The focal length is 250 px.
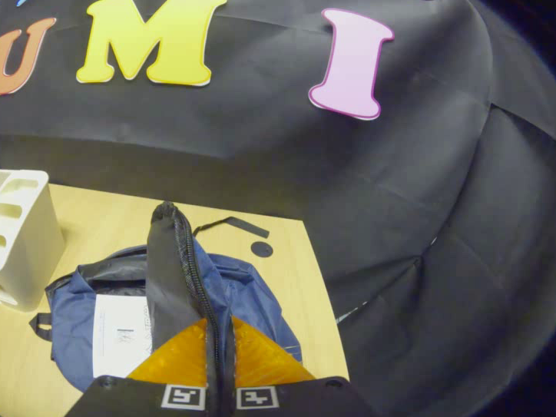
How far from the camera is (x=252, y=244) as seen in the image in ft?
2.093

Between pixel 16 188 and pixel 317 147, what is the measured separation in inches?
27.25

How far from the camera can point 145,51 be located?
0.427 m

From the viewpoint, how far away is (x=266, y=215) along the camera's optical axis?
2.485 ft

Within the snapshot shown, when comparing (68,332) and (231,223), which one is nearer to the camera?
(68,332)

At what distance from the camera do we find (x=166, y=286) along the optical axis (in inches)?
5.85

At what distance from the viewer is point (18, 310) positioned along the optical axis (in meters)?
0.236

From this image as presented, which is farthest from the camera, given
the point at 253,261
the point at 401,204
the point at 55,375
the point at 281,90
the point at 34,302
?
the point at 401,204

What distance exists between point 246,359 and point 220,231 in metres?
0.575

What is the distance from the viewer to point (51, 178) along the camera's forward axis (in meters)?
0.577

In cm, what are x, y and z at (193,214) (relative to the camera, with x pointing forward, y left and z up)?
(67.6, 23.4, -1.6)

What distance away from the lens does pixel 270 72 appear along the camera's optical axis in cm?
49.0

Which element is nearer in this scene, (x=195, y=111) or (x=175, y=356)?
(x=175, y=356)

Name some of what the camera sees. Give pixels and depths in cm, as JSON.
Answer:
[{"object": "white sheet", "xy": [119, 335], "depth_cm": 29.0}, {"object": "schoolbag", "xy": [238, 292], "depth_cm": 42.1}]

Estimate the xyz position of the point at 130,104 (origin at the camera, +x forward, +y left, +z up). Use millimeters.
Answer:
(500, 338, 305)

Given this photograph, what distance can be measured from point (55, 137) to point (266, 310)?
761mm

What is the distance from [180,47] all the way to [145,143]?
11.41 inches

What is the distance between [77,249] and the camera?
0.432 m
